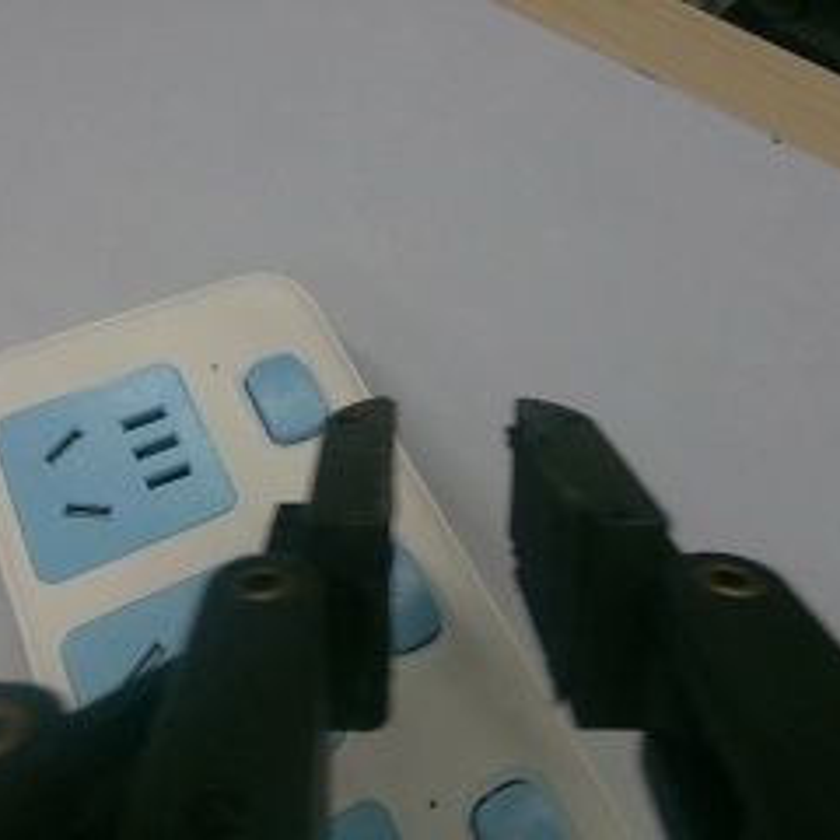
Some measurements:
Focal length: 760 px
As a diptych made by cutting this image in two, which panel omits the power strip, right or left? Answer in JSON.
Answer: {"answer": "right"}
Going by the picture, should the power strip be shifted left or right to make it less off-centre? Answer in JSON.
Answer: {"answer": "right"}
